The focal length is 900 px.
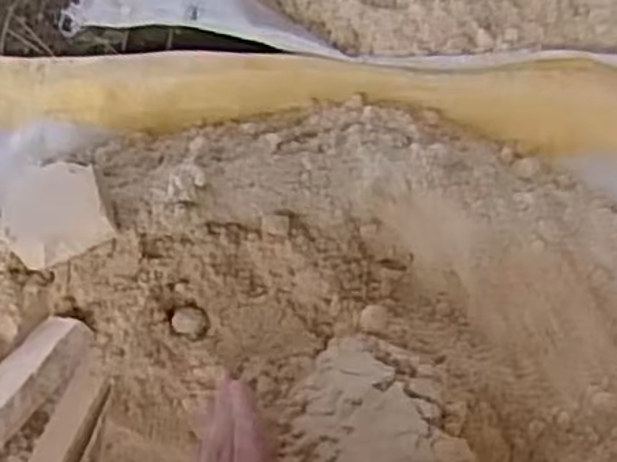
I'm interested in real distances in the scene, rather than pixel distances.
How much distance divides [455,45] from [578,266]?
0.193m

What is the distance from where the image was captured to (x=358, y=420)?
1.654ft

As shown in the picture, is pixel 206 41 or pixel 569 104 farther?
pixel 206 41

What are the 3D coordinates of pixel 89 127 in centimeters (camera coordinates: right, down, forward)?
(-16.0, -7.6, 65.6)

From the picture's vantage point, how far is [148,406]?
1.743 feet

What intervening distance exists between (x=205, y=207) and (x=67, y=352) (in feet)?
0.403

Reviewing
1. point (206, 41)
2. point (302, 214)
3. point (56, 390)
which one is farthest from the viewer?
point (206, 41)

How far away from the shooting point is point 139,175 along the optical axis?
617 millimetres

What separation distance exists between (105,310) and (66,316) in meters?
0.027

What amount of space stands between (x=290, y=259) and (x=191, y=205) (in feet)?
0.234

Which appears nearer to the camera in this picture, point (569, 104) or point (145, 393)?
point (145, 393)

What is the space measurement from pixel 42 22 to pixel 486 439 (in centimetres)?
50.3

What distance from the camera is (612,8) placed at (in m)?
0.656

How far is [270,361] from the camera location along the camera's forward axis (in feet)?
1.768

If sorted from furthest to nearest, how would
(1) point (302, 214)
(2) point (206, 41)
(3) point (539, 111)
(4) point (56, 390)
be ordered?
(2) point (206, 41) > (3) point (539, 111) > (1) point (302, 214) > (4) point (56, 390)

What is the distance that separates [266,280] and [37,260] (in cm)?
14.2

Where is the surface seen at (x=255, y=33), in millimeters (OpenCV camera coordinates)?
(-40, -150, 681)

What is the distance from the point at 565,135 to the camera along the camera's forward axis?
649mm

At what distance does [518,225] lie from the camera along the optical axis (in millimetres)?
572

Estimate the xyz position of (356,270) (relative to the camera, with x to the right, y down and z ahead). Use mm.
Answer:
(31, 26, 585)

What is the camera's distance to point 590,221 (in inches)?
22.83

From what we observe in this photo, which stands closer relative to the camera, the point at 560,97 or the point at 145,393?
the point at 145,393

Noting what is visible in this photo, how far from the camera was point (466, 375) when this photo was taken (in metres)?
0.536
